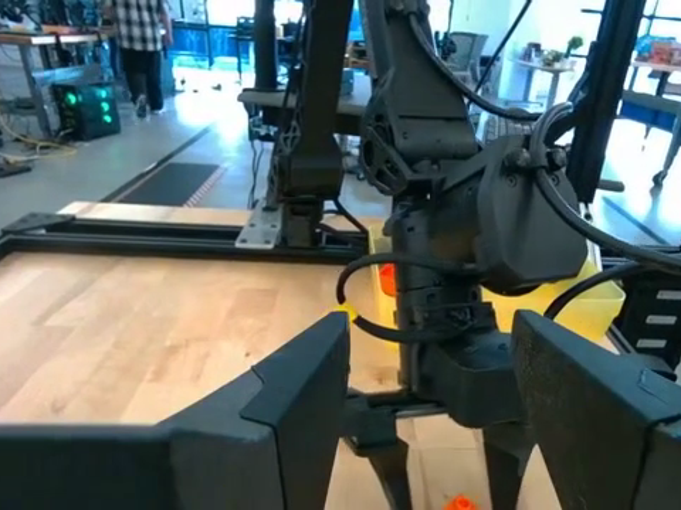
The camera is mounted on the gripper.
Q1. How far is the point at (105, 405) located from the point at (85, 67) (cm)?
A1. About 492.5 cm, straight-line.

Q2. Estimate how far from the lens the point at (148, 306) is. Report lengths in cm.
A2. I'd estimate 51.7 cm.

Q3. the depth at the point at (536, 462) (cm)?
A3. Approximately 33.4 cm.

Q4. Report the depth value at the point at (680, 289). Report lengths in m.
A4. Depth: 0.601 m.

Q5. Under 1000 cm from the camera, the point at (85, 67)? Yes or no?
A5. Yes

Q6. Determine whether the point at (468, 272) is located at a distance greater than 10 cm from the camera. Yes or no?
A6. Yes

